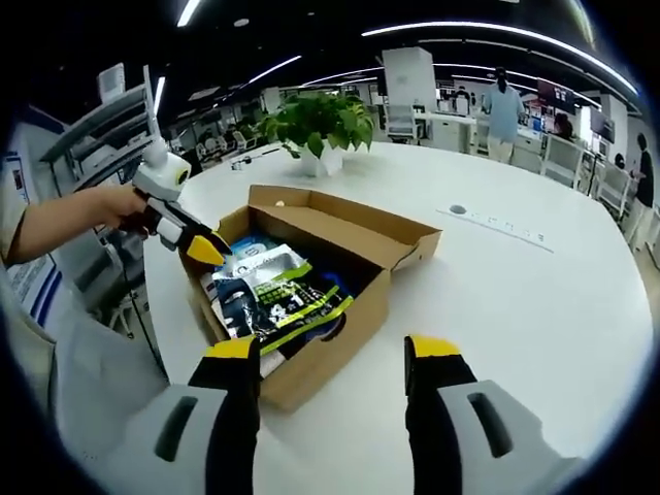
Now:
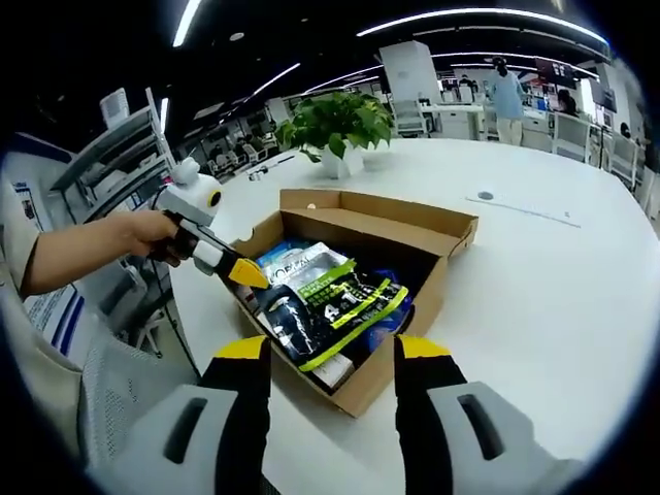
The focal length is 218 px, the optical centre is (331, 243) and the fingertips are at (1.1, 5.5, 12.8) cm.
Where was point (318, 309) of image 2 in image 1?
[267, 307]
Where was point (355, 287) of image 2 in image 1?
[305, 290]
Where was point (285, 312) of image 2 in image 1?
[238, 306]
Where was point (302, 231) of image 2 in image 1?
[267, 228]
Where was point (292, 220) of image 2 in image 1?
[258, 216]
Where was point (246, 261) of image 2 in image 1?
[203, 239]
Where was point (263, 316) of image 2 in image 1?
[218, 306]
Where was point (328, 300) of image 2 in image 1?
[278, 300]
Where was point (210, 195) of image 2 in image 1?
[178, 174]
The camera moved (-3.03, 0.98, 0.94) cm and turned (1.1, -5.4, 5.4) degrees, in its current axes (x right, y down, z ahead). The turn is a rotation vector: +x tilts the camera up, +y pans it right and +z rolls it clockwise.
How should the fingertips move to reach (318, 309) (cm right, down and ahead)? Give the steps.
Match in image 1: (267, 307)
Lens distortion: too large to triangulate
Depth ~ 20.2 cm
Right of the camera ~ -1.2 cm
Down from the camera ~ 6.3 cm
From the fingertips = (right, down, depth) - fingertips = (-1.2, 6.3, 20.2) - (1.1, 5.5, 12.8) = (-2.3, 0.8, 7.4) cm
Between the fingers? no
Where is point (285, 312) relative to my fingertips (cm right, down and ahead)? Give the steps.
Match in image 1: (238, 306)
Lens distortion: too large to triangulate
Depth ~ 20.9 cm
Right of the camera ~ -4.7 cm
Down from the camera ~ 7.0 cm
From the fingertips = (right, down, depth) - fingertips = (-4.7, 7.0, 20.9) - (1.1, 5.5, 12.8) = (-5.8, 1.5, 8.1) cm
Between the fingers? no
